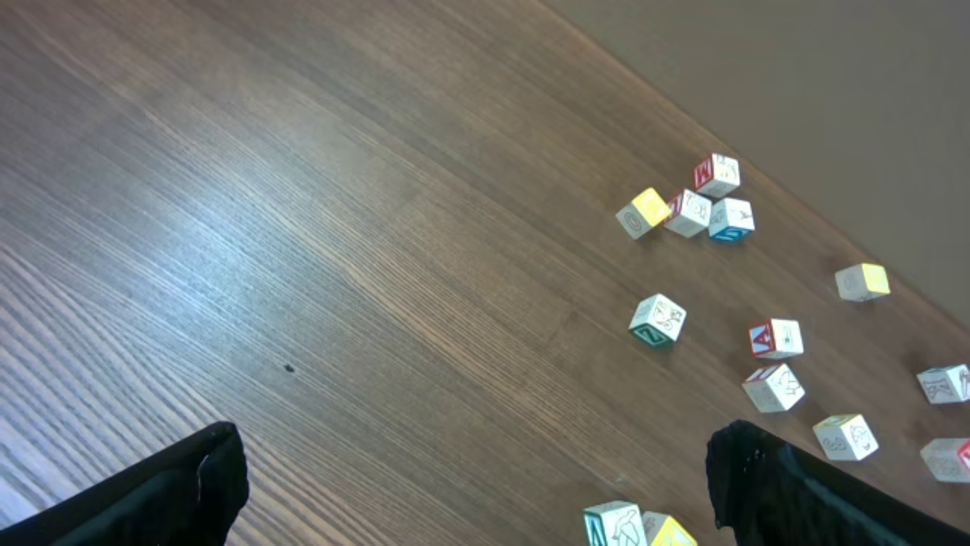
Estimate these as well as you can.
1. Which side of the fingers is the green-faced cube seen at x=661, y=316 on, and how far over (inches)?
right by 5.7
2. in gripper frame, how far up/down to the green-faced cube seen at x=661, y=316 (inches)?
down by 5.4
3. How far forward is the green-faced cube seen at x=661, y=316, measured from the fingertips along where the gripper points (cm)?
27.8
